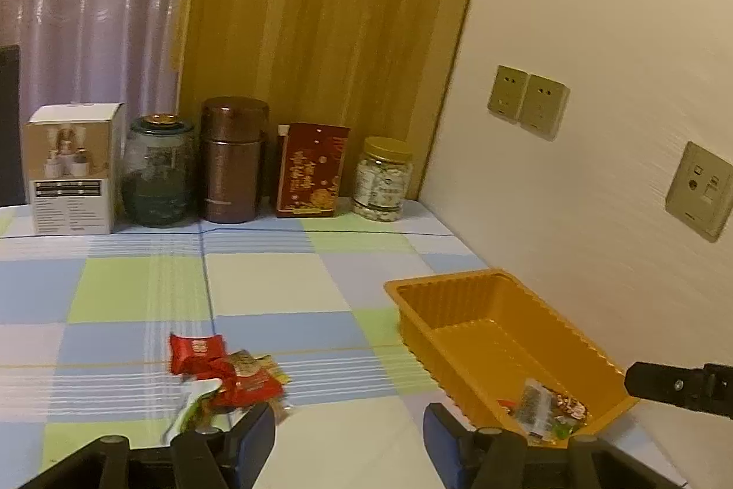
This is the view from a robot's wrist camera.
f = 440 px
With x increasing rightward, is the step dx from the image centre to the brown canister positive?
No

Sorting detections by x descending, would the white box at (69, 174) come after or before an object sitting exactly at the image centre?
After

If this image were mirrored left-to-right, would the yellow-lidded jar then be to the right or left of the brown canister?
Left

